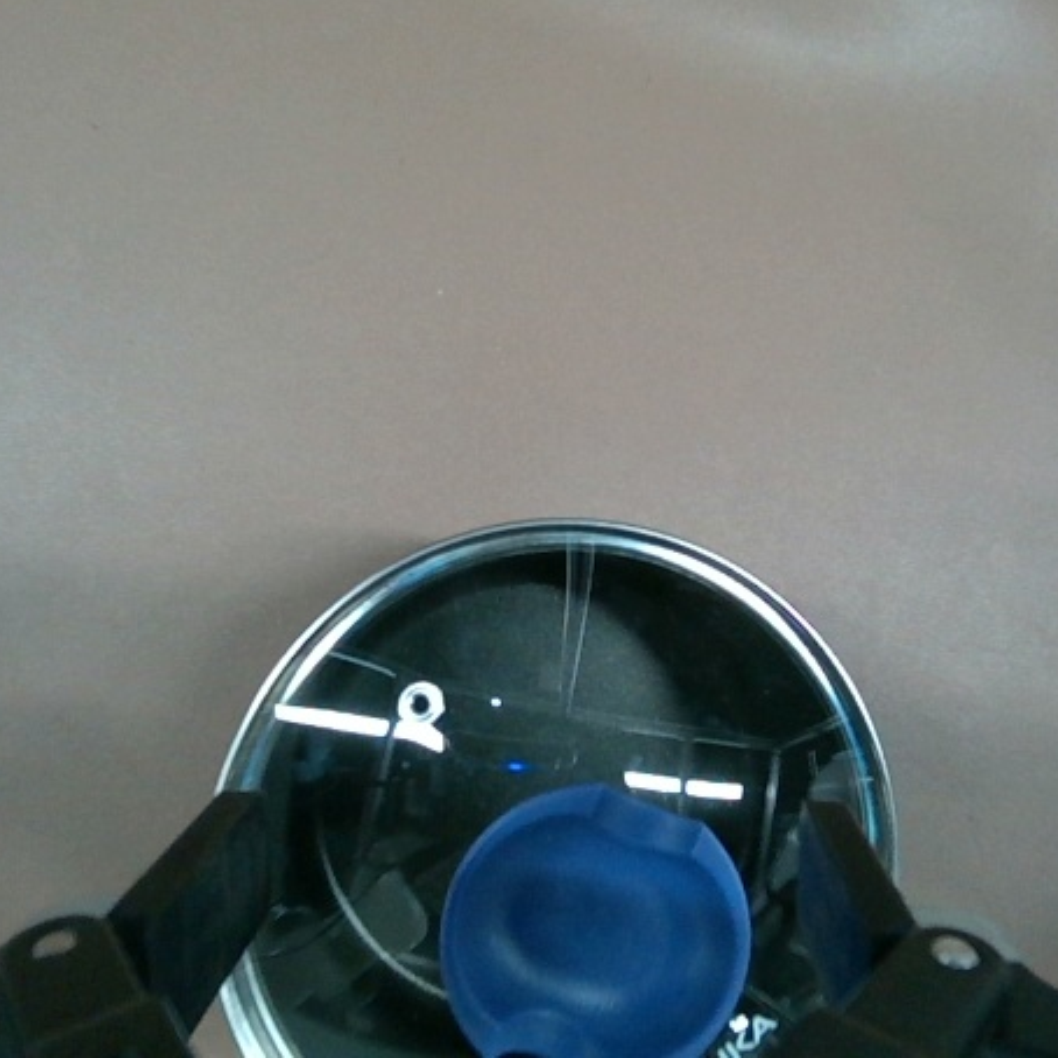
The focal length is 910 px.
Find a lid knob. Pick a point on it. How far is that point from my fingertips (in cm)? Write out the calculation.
Where the fingertips would meet: pixel (535, 850), depth ≈ 16.4 cm
Lid knob: pixel (600, 930), depth ≈ 16.8 cm
Ahead = object depth - fingertip depth = 16.8 - 16.4 = 0.4 cm
Right of the fingertips ≈ 1.2 cm
Down from the fingertips ≈ 1.7 cm
Straight-line distance = √(ahead² + right² + down²) = √(0.4² + 1.2² + 1.7²) = 2.1 cm
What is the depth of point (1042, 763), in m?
0.324
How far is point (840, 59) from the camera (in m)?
0.349
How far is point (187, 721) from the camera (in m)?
0.289
